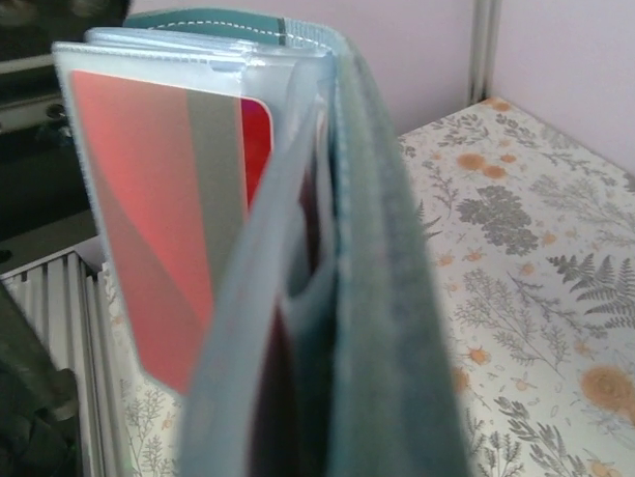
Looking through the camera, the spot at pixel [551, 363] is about 43.8 centimetres away.
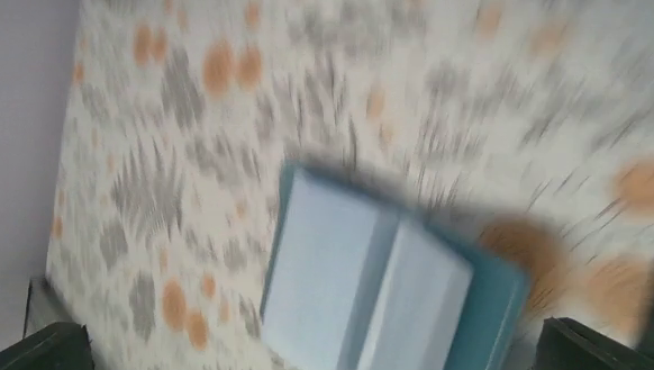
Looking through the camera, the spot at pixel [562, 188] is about 19.0 centimetres away.
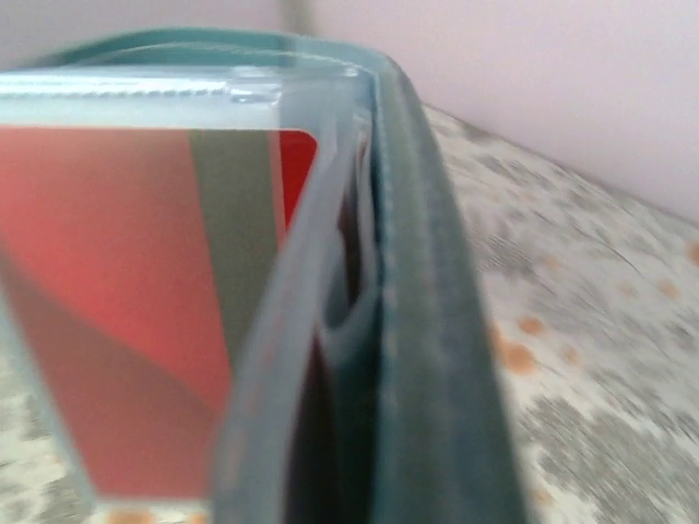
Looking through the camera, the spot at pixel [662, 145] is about 46.8 centimetres away.
